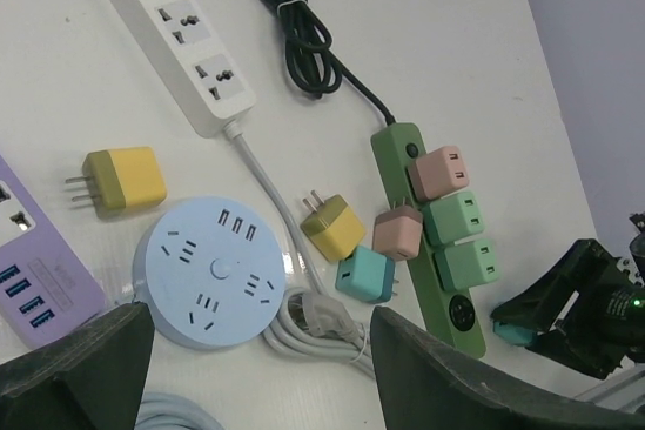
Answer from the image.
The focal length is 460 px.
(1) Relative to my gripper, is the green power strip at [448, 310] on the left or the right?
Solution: right
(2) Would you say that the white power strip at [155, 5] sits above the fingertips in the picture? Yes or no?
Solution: Yes
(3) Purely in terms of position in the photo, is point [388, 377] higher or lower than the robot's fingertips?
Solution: Lower
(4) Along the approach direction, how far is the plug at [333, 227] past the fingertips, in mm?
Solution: 186
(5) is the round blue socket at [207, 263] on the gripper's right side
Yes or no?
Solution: No
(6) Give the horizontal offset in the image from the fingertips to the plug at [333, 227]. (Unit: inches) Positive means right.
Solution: +2.0
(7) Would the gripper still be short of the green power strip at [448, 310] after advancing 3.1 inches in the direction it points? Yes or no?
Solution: Yes
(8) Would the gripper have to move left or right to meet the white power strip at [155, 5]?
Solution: left
